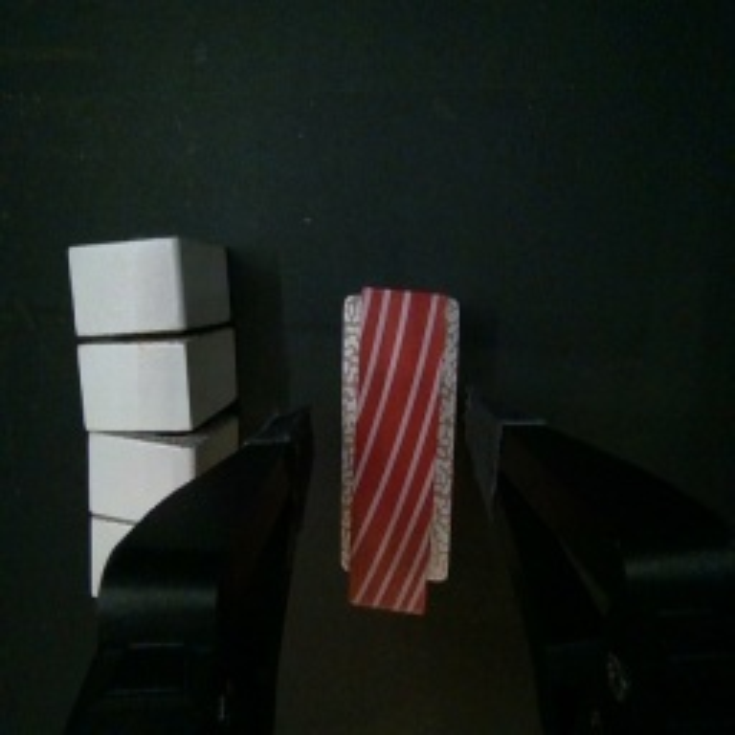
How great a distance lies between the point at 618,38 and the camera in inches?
5.20

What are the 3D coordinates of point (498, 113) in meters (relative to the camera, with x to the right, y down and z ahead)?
(0.040, -0.058, 0.139)

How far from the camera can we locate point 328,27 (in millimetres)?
144

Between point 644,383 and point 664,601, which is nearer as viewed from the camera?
point 664,601

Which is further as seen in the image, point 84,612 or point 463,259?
point 84,612

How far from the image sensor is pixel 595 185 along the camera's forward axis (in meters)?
0.137

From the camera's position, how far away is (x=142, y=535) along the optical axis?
0.078 m

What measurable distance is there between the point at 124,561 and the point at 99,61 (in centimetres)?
14.7

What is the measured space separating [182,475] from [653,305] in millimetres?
147

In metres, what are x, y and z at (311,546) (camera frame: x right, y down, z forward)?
(-0.021, 0.049, 0.162)

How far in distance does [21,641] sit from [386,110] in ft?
0.711

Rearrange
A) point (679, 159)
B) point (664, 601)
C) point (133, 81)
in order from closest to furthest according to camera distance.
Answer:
point (664, 601) → point (679, 159) → point (133, 81)

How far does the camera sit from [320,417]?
0.157 m

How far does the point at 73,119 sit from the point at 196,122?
0.049m

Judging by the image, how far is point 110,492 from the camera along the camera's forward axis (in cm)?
13.6

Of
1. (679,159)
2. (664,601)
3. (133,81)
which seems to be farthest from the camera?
(133,81)

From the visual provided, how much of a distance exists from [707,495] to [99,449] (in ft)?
0.619

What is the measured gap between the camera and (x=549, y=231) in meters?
0.140

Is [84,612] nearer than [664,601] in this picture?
No

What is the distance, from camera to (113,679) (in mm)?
68

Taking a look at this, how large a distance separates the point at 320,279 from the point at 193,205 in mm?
50

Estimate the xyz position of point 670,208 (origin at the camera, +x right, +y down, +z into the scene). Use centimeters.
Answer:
(9.0, -3.5, 13.4)

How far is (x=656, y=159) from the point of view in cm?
13.3
